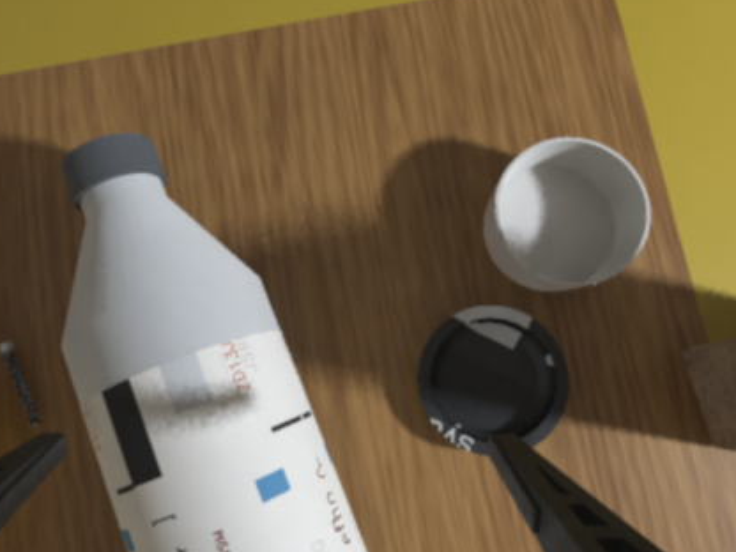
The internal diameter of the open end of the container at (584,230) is 47 mm.
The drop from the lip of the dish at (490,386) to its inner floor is 6 mm.
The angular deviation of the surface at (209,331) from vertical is 60 deg.
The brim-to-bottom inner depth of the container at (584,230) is 20 mm.
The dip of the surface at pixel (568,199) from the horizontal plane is 0 deg.
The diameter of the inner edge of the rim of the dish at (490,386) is 42 mm.
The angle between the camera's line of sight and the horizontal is 80 deg.
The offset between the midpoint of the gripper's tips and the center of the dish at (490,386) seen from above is 66 mm.
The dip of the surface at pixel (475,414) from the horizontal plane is 0 deg.
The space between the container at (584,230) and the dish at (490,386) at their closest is 10 mm.
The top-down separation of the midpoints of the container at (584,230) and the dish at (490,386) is 59 mm.
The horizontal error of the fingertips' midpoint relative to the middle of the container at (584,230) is 111 mm.
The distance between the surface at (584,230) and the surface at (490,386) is 64 mm.
